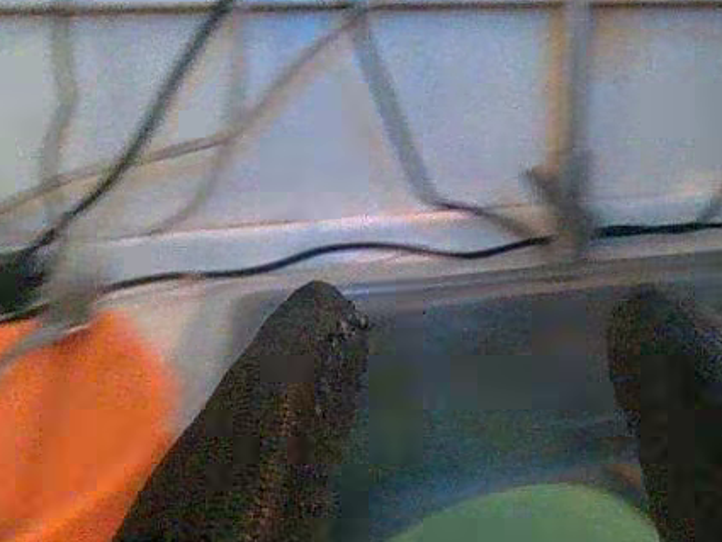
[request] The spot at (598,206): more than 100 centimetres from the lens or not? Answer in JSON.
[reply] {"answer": false}
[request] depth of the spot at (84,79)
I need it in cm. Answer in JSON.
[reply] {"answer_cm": 49.3}
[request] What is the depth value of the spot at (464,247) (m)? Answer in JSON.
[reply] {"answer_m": 0.555}
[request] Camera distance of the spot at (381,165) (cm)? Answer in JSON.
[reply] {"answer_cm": 54.1}
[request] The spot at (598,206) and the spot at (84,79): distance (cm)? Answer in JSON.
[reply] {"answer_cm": 41.6}
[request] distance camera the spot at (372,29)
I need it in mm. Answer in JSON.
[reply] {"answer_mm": 506}
